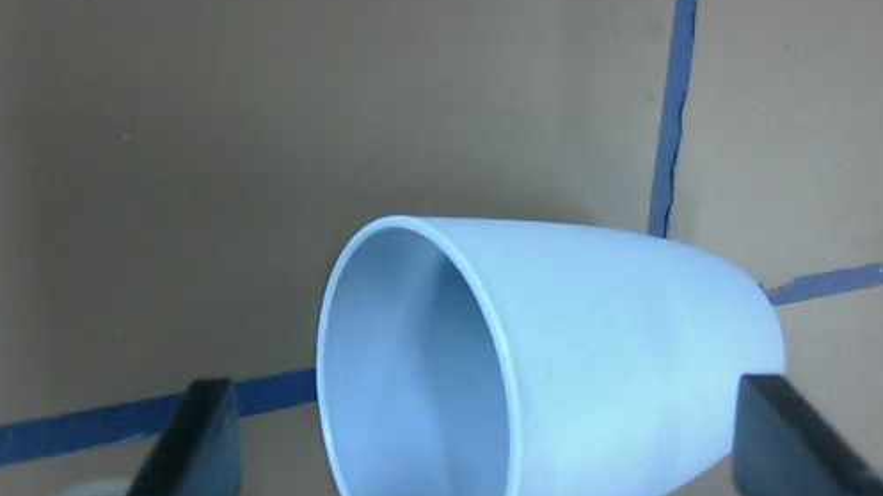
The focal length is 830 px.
* **wrist-cam TCP alignment to the cup:** 0.7cm right and 0.7cm up
